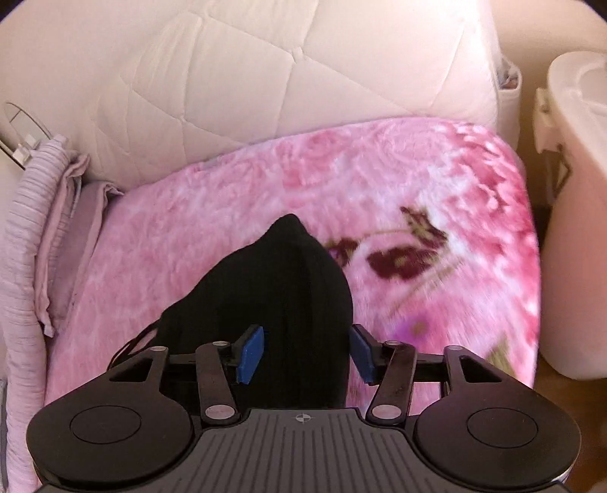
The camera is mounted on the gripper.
**the spot at pixel (93, 110) or the spot at pixel (332, 40) nearer to camera
Return JSON.**
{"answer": "spot at pixel (332, 40)"}

**What is the distance between the spot at pixel (344, 430) and the spot at pixel (93, 110), measured point to point? [cm] Return JSON.**
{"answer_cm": 66}

**Can you tell if the spot at pixel (436, 38) is closer to the camera than the spot at pixel (464, 103)? Return JSON.**
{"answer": true}

**Check which of the spot at pixel (344, 430) and the spot at pixel (441, 57) is farther from the camera. Return JSON.**
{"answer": "spot at pixel (441, 57)"}

**How far into the scene is the spot at pixel (379, 360), counting from the camera? [cm] Return JSON.**
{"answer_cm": 9}

**How far apart are the spot at pixel (441, 57) and the spot at pixel (464, 103) in real space, point to point? [cm] Return JSON.**
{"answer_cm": 6}

**I'd like to know the distance between the spot at pixel (436, 38) and the spot at pixel (379, 360). [cm] Return JSON.**
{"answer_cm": 33}

